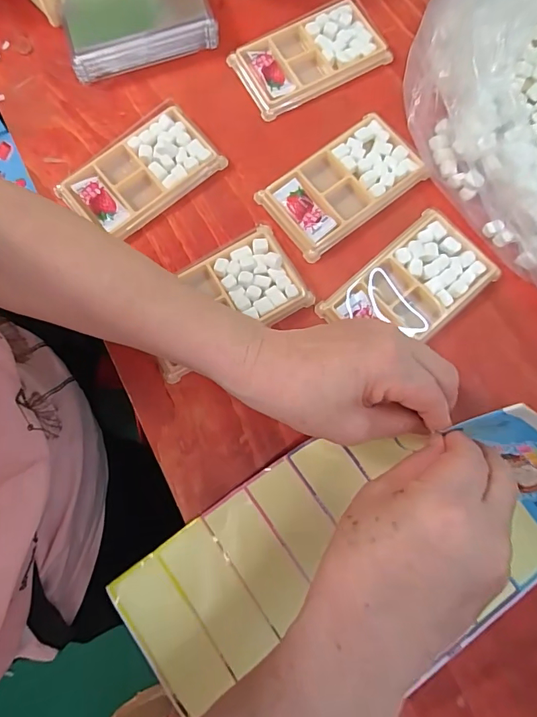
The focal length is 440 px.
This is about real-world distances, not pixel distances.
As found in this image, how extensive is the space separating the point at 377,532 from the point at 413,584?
2.4 cm

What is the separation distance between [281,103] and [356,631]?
1.324 feet

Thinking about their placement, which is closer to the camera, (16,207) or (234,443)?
(16,207)

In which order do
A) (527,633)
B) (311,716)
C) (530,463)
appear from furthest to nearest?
1. (527,633)
2. (530,463)
3. (311,716)

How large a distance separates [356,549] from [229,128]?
0.357 metres

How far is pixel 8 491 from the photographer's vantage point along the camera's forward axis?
0.260m

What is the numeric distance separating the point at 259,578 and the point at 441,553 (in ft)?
0.590

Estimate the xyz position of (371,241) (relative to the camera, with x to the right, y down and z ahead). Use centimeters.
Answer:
(8.7, -10.5, 38.4)

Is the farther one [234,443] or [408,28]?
[408,28]

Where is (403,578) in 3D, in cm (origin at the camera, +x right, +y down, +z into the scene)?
(5.7, 9.5, 21.0)

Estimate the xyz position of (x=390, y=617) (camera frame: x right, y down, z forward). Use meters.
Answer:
(0.051, 0.112, 0.211)

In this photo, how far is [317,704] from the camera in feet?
0.699

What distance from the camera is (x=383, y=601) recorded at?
21.2 centimetres

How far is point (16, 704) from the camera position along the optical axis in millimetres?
433

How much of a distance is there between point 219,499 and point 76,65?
404 millimetres

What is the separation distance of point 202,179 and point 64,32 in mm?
223

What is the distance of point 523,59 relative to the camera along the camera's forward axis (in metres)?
0.386

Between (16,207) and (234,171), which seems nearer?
(16,207)

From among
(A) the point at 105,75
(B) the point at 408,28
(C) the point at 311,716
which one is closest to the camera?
(C) the point at 311,716

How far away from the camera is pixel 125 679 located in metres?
0.464

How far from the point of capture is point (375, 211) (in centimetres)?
38.2

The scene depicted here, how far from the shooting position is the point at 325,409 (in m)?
0.248

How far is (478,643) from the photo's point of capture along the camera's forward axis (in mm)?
347
